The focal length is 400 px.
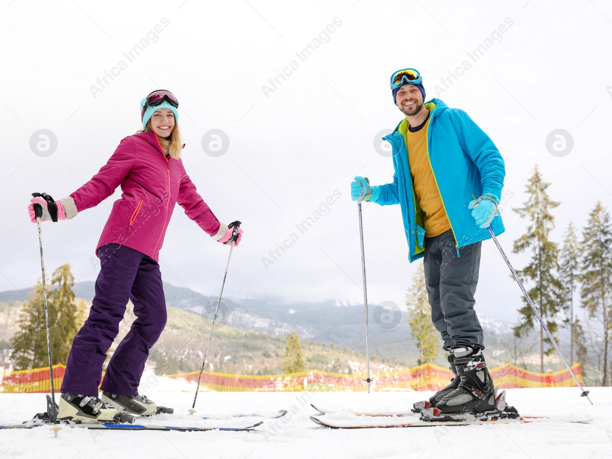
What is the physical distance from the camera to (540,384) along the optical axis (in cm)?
1839

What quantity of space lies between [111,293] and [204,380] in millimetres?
24256

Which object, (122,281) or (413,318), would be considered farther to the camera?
(413,318)

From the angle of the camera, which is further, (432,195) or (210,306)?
(210,306)

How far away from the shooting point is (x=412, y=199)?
289cm

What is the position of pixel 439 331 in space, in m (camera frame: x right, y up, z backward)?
(0.96, -0.73, -2.88)

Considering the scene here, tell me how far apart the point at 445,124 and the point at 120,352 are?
2.75 metres

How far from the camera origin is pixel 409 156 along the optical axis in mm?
2971

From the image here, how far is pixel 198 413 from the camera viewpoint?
9.33 feet

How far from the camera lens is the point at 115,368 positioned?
106 inches

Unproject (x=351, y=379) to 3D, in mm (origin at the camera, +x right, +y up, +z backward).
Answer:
(1989, -6528, -17382)

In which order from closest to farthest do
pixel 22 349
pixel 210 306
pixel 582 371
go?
1. pixel 210 306
2. pixel 582 371
3. pixel 22 349

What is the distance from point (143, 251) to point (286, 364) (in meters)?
32.2

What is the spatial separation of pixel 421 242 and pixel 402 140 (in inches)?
31.1

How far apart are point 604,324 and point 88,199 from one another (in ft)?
85.1

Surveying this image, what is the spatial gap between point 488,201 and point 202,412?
8.01 ft

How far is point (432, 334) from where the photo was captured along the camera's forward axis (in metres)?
26.7

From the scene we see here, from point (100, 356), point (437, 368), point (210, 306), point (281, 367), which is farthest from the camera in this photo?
point (281, 367)

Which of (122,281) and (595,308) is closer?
(122,281)

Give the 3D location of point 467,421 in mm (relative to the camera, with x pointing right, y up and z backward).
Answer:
(901, -1074, -2232)

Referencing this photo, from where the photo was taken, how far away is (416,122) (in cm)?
296

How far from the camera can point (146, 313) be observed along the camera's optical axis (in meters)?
2.79

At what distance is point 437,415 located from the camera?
7.70ft
